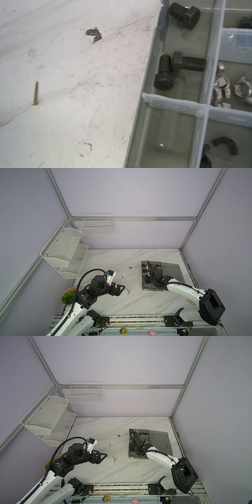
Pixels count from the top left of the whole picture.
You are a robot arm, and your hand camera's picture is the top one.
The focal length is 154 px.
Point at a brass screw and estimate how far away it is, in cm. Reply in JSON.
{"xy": [35, 92], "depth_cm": 25.3}
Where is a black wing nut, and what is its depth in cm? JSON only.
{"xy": [226, 141], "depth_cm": 17.0}
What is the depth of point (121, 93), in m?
0.220
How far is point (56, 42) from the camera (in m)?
0.267
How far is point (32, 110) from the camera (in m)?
0.249
